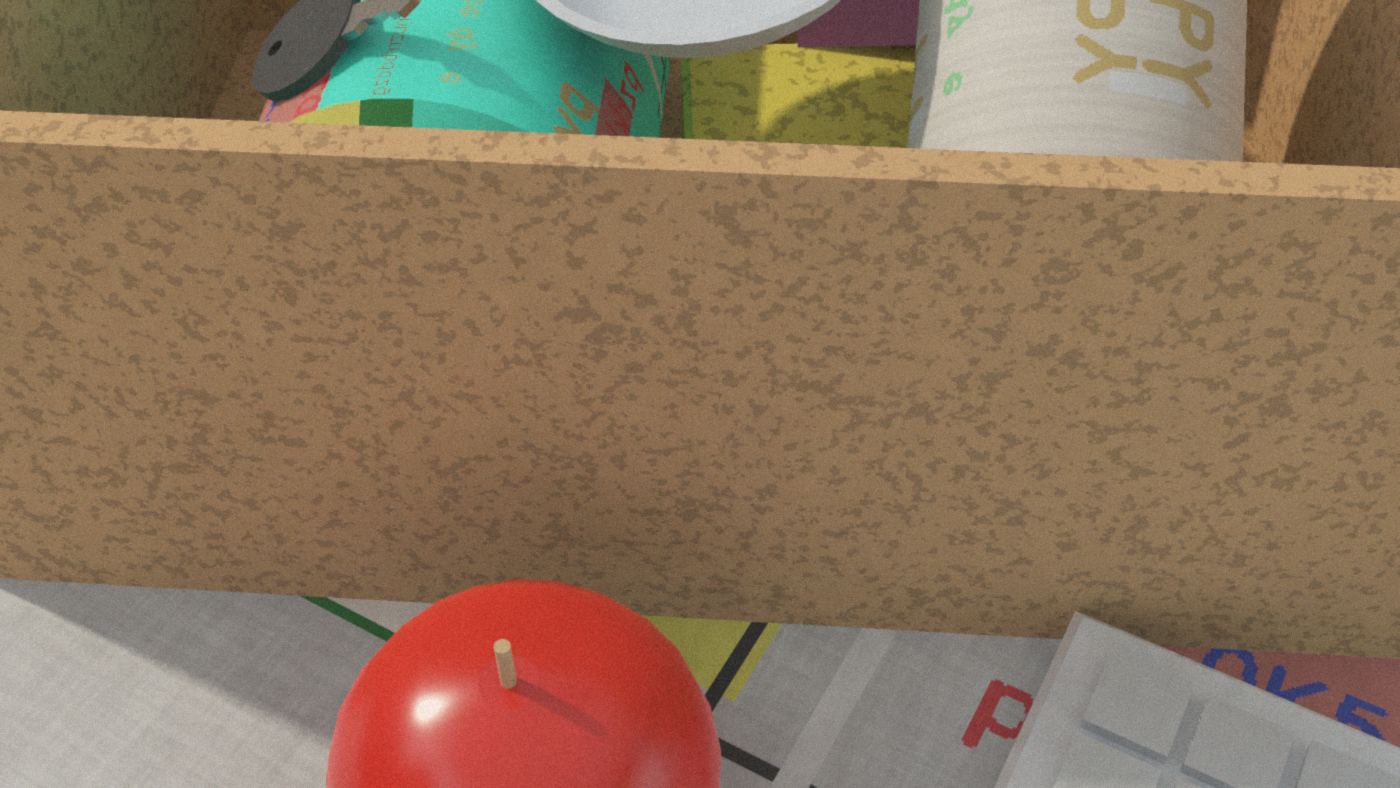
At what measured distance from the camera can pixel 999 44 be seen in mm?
288

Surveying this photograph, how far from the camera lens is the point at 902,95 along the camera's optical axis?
0.36m

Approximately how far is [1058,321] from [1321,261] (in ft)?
0.13

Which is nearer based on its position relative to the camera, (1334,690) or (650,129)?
(1334,690)

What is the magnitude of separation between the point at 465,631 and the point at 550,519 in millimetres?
52

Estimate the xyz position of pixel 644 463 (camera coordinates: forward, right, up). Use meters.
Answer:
(0.278, -0.010, -0.013)

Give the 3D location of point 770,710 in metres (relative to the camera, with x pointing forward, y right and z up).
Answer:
(0.301, 0.014, -0.063)

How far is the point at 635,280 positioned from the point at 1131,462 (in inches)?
3.73

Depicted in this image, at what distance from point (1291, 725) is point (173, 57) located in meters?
0.31

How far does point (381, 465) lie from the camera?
11.19 inches

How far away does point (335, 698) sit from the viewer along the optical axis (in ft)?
1.00

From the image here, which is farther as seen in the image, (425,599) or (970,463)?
(425,599)

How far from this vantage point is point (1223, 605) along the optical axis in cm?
29.9

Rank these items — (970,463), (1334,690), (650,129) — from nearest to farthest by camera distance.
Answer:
(970,463), (1334,690), (650,129)

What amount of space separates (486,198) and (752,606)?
4.54 inches

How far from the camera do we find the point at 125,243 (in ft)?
0.81

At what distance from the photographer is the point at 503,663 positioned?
230 mm

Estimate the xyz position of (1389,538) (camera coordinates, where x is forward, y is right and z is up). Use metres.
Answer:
(0.279, 0.126, -0.026)

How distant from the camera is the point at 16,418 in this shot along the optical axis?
28.2 centimetres

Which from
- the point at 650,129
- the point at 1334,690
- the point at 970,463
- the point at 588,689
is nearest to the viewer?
the point at 588,689

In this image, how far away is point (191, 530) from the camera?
30.5 cm

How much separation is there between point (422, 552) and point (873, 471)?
0.09 m

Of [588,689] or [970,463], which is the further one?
[970,463]
